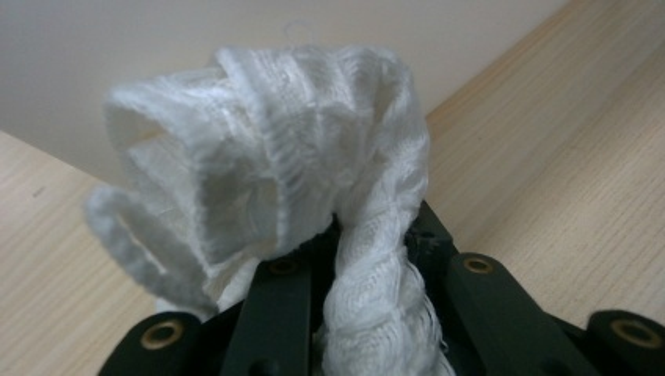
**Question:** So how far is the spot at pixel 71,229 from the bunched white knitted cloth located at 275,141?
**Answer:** 0.189 meters

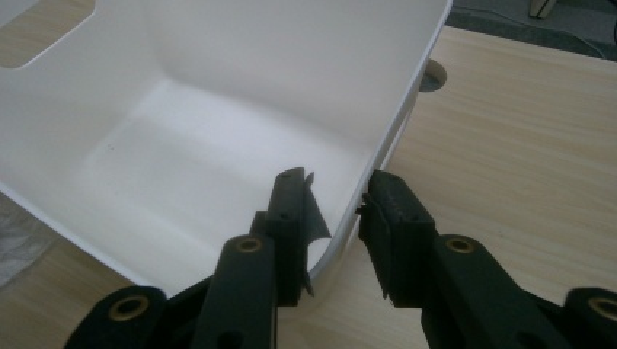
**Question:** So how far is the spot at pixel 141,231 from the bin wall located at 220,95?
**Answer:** 0.143 meters

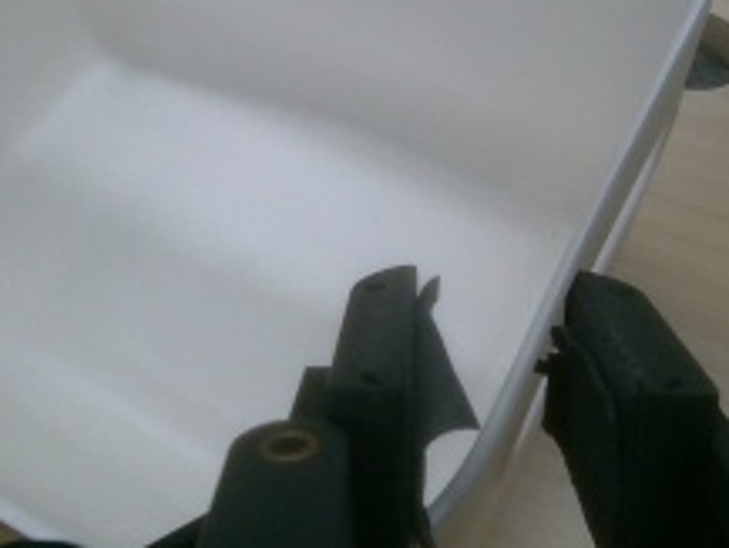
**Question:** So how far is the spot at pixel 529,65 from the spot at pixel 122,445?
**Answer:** 0.180 meters

